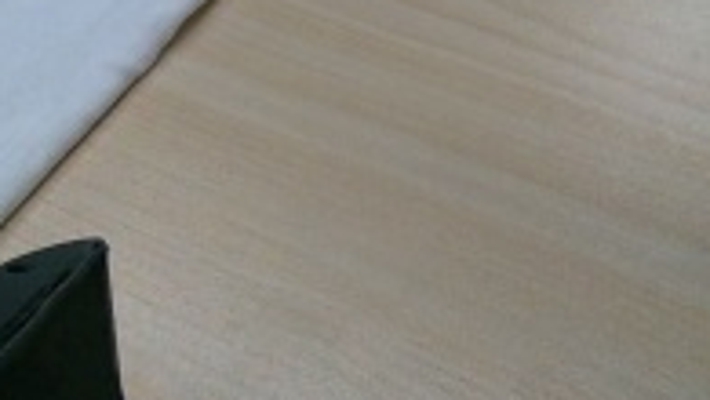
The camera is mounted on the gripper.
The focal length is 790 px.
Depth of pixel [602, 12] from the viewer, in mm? 171 mm
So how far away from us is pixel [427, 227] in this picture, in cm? 14 cm
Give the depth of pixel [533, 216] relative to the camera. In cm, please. 14 cm
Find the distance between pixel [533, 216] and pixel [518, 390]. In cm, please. 3 cm
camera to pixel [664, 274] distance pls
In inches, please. 5 in
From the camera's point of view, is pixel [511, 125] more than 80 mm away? yes
